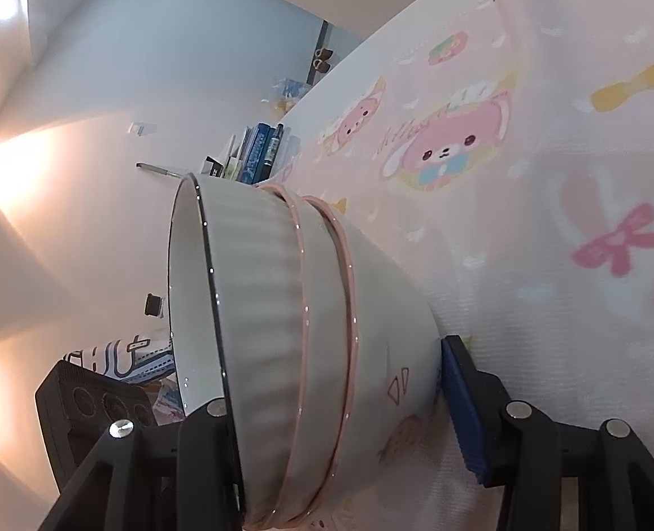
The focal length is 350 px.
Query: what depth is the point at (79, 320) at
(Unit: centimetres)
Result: Around 176.0 centimetres.
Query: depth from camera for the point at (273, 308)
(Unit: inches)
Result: Approximately 3.0 inches.
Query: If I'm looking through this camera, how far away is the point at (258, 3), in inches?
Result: I'd say 102.5 inches.
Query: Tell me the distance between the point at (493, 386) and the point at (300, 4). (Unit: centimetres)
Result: Straight line: 179.3 centimetres.
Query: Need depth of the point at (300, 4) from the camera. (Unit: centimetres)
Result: Depth: 132.3 centimetres.
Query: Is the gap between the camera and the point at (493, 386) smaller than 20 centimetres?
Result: Yep
